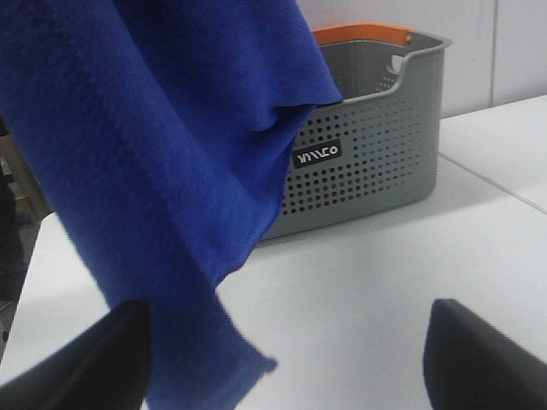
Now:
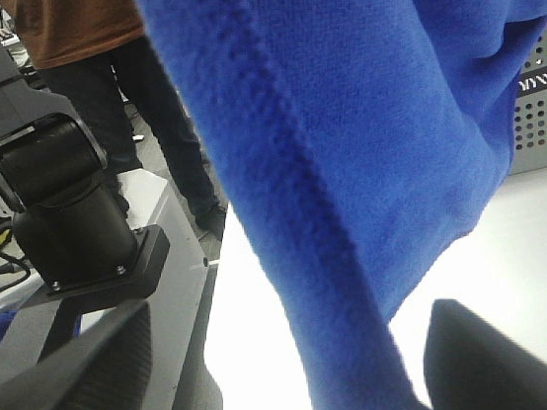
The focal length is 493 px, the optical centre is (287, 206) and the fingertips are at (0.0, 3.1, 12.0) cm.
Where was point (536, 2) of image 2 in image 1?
[291, 93]
